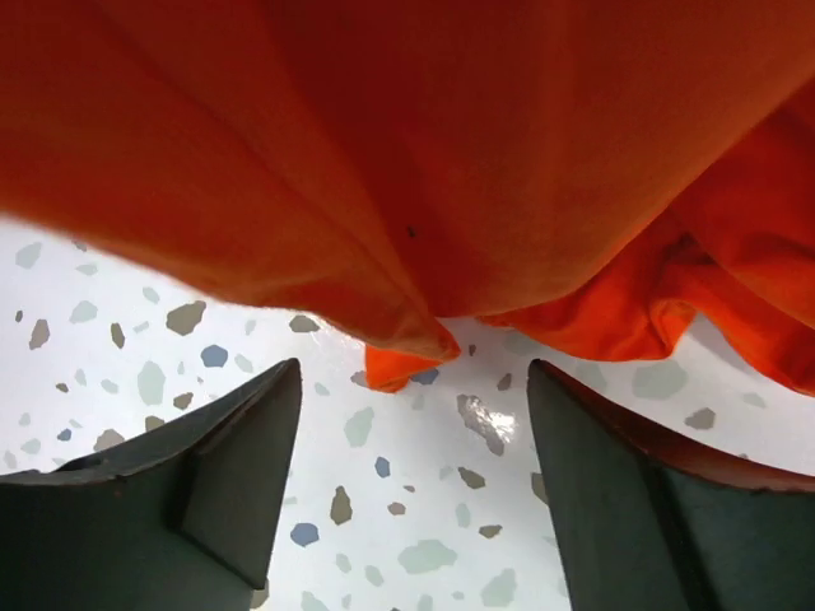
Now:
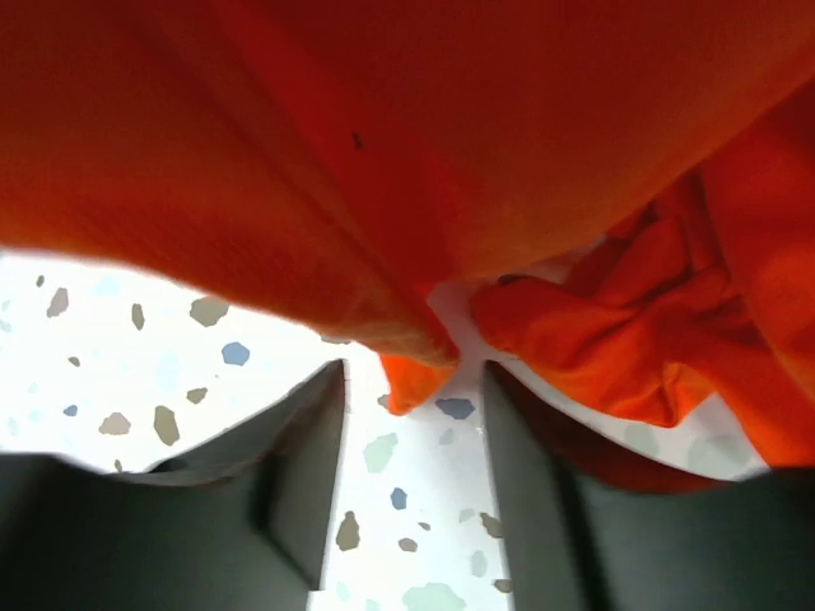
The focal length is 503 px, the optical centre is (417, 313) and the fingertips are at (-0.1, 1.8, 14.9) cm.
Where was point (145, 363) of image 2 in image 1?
[130, 378]
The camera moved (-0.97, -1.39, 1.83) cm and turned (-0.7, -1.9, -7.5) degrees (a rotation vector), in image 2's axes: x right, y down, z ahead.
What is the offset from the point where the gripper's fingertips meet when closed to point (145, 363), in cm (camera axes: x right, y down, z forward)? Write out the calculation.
Same point in image 1: (130, 378)
Lens distortion: small
Corrected for the turn = (130, 378) rotated by (0.7, 1.9, 7.5) degrees = (146, 334)
Disparity in y = 334 - 363 = -29 px
Pixels from centre = 334 - 313 = 21 px
Depth = (focal length * move down - pixels from centre * move ahead) / disparity = (503 * (-1.39) - 21 * 1.83) / (-29) = (-699.17 - 38.43) / (-29) = -737.6 / (-29) = 25.4 cm
Right of the camera ≈ -13.9 cm
Down from the camera ≈ 2.6 cm
Offset = (right, down, depth) - fingertips = (-13.9, 2.6, 25.4) - (-0.1, 1.8, 14.9) = (-13.8, 0.8, 10.5) cm
Would closing now pinch that exact spot? no
